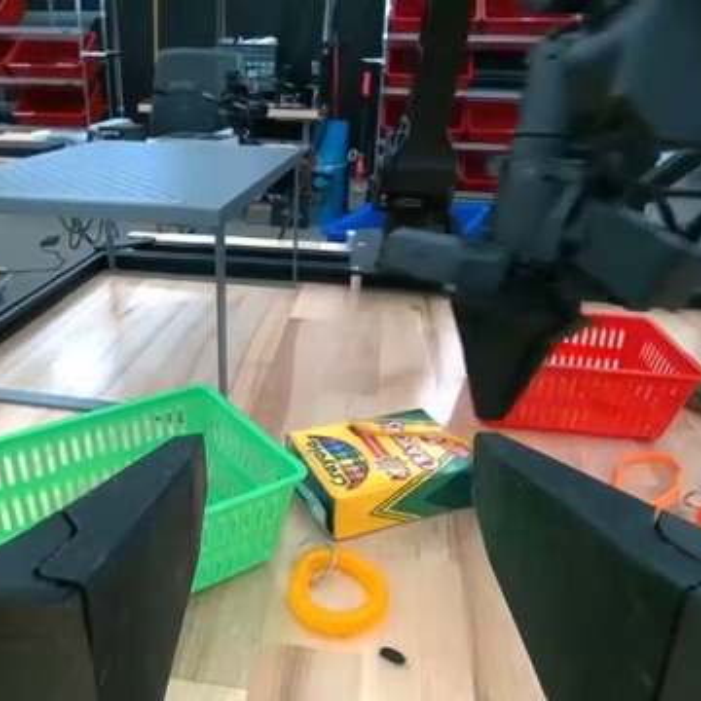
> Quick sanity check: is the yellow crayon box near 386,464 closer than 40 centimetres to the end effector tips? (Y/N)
Y
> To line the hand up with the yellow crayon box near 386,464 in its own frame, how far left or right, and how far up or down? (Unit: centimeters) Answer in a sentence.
You'd move 4.7 centimetres right and 12.6 centimetres down.
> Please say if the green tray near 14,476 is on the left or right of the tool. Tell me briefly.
Easy: left.
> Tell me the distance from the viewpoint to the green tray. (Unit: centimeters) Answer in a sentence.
It's about 32.8 centimetres away.
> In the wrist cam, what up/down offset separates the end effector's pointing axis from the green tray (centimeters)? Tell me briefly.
11.5 centimetres down relative to the gripper axis.
